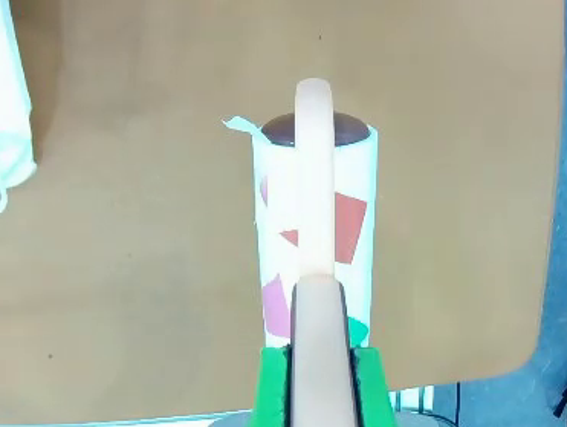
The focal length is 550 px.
Find the depth of the point at x=80, y=368. Report lengths in centimetres.
Answer: 48 centimetres
What's the camera's distance to the point at x=118, y=224? Report lengths in centimetres.
Answer: 43 centimetres
Can you tell me which is farther away, the point at x=40, y=133 or the point at x=333, y=296?
Answer: the point at x=40, y=133
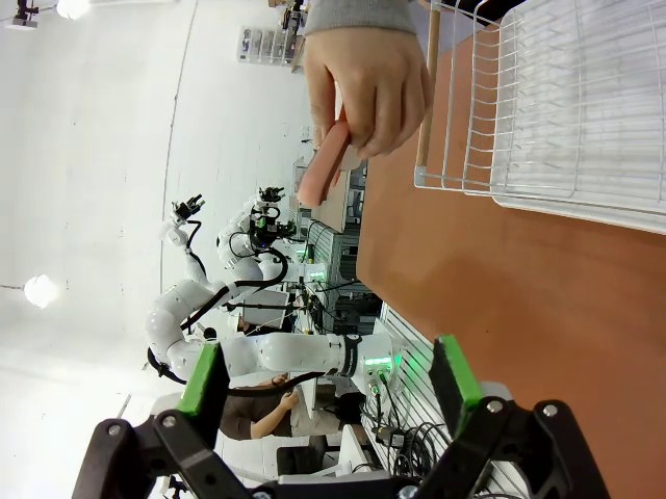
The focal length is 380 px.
Find the depth of the point at x=596, y=457. Report lengths in centimetres.
Answer: 29 centimetres
What's the camera's distance to the point at x=83, y=366? Report lengths in centimetres.
Answer: 463 centimetres
Can you tell me which is farther away, the point at x=233, y=164 or the point at x=537, y=322?
Answer: the point at x=233, y=164
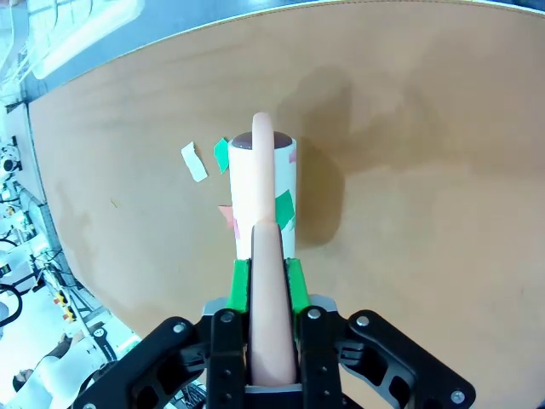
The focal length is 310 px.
Find the depth of the point at x=470, y=342. Report lengths in centimetres.
Answer: 21 centimetres
What's the camera's distance to the point at x=224, y=116? Report lengths in centimetres.
Answer: 27 centimetres
Can you tell me which is farther away, the point at x=389, y=45 or the point at x=66, y=303?
Answer: the point at x=66, y=303
